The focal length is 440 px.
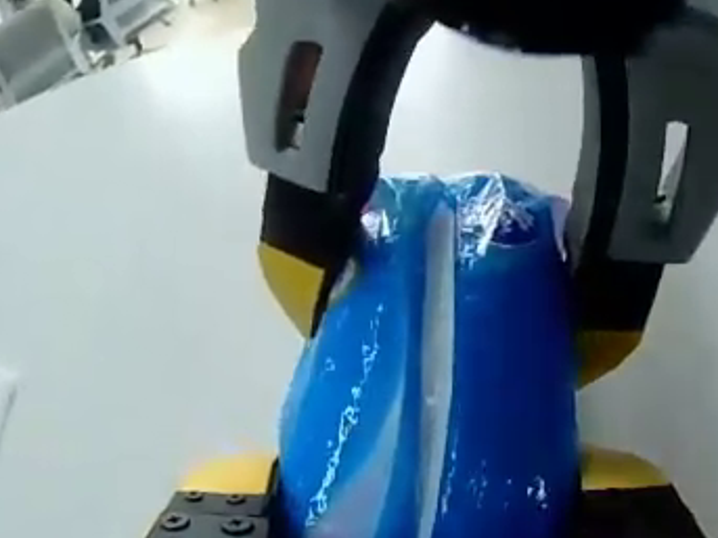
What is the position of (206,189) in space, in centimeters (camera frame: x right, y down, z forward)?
(-10.2, -5.2, 28.0)

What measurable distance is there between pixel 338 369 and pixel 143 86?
0.469m

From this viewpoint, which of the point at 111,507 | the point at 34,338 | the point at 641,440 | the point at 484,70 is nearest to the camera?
the point at 641,440

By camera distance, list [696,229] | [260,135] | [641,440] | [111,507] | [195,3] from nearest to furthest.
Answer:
[696,229] < [260,135] < [641,440] < [111,507] < [195,3]

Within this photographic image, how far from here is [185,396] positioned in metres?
0.191

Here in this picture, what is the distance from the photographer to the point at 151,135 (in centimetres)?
34.8

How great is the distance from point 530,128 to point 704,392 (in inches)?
7.31

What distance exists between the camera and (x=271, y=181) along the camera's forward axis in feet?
0.340

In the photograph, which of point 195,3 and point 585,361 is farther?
point 195,3

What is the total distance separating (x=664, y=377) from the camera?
5.81 inches

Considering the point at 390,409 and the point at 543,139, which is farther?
the point at 543,139

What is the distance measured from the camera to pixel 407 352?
9.5cm

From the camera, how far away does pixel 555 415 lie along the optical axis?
0.086m

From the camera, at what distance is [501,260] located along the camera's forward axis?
0.109 m

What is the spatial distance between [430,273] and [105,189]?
0.311 metres

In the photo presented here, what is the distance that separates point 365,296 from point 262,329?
0.354 ft

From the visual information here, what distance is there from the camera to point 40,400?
0.204 m

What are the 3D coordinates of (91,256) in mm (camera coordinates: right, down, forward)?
(-187, -8, 268)

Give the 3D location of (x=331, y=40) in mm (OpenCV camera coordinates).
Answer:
(-6, -41, 73)

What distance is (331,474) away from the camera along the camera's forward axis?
0.274 ft

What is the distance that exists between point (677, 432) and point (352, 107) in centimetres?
16.6

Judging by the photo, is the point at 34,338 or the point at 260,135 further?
the point at 34,338
